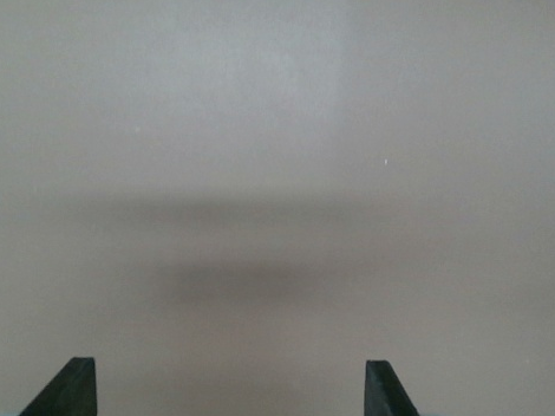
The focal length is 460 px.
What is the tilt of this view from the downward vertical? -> 11°
